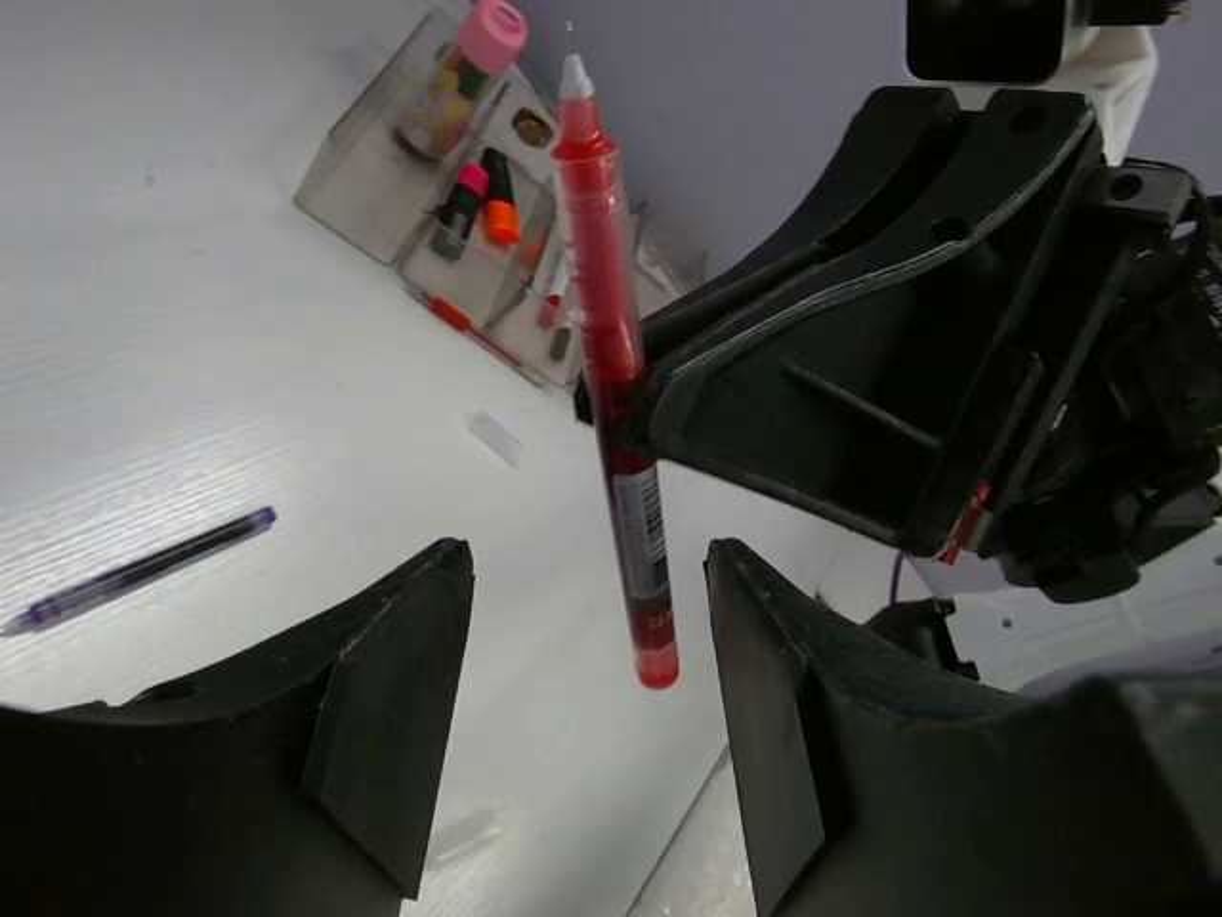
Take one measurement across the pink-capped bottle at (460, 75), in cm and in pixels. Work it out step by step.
True size ≈ 3.9 cm
Opposite edges: (439, 61), (485, 92)
Apparent size = sqrt((485 - 439)^2 + (92 - 61)^2) = 55 px
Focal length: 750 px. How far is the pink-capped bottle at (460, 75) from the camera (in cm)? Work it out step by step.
Distance = focal length * true size / apparent size = 750 * 3.9 / 55 = 53.2 cm
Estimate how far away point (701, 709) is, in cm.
52.9
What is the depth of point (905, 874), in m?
0.057
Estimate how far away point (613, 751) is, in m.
0.462
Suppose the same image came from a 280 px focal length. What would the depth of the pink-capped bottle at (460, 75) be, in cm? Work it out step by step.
Distance = focal length * true size / apparent size = 280 * 3.9 / 55 = 19.9 cm
